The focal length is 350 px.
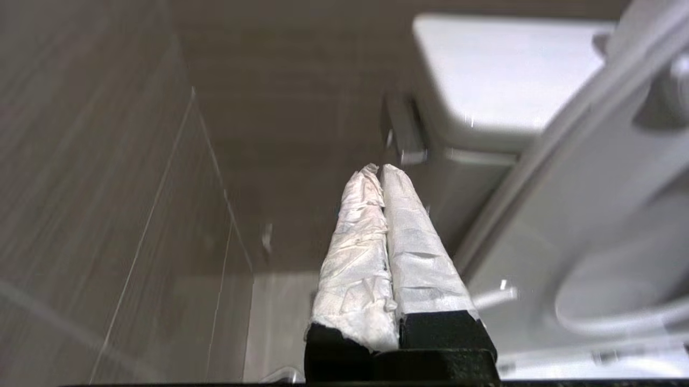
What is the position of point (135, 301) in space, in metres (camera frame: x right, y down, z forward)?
(-0.222, 0.109, 0.365)

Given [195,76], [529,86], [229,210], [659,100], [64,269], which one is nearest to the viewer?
[659,100]

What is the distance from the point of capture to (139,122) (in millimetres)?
385

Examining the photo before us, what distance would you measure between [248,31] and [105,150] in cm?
27.3

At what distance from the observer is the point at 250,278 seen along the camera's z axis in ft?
3.194

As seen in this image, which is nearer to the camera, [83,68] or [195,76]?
[83,68]

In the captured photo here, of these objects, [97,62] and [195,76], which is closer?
[97,62]

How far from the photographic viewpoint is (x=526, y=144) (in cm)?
28.3

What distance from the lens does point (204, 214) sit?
1.965 feet

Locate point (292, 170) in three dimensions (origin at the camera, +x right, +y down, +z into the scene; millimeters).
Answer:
(-108, -57, 702)

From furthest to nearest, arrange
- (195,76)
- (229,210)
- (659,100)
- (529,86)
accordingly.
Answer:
(229,210) → (195,76) → (529,86) → (659,100)

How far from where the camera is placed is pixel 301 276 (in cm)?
103.5

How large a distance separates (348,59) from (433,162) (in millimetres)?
294

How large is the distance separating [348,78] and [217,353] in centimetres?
55.0

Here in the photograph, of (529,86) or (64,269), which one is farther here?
(529,86)

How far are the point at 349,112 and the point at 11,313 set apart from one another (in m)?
0.498

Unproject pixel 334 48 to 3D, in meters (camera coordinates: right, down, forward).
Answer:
(-0.017, -0.225, 0.520)

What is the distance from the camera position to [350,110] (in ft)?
1.979

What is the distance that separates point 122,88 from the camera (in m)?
0.350

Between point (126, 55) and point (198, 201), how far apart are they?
10.29 inches

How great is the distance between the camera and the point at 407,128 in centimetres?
33.4

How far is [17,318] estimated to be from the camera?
220mm

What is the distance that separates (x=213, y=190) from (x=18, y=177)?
43.0 centimetres
